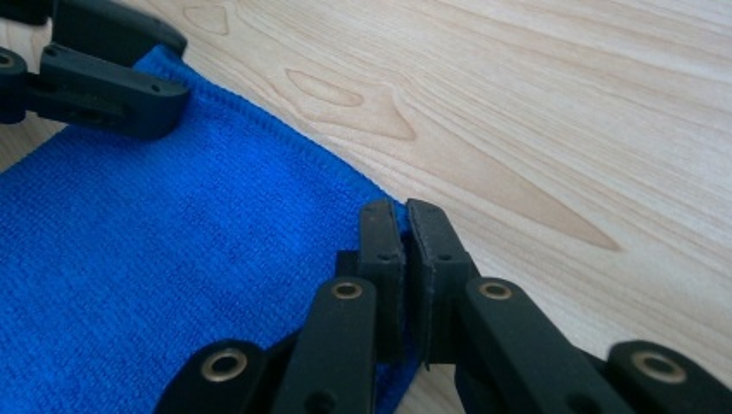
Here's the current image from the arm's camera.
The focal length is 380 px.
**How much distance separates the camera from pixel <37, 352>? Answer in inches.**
Close to 3.5 inches.

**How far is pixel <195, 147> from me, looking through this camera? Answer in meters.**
Around 0.119 meters.

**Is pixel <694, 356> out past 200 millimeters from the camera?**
No

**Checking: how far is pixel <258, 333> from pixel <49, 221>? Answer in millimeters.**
My estimate is 69 millimeters.

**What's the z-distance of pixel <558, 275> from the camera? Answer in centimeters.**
It's about 10.9 centimeters away.

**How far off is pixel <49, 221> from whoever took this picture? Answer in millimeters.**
Approximately 103 millimeters.

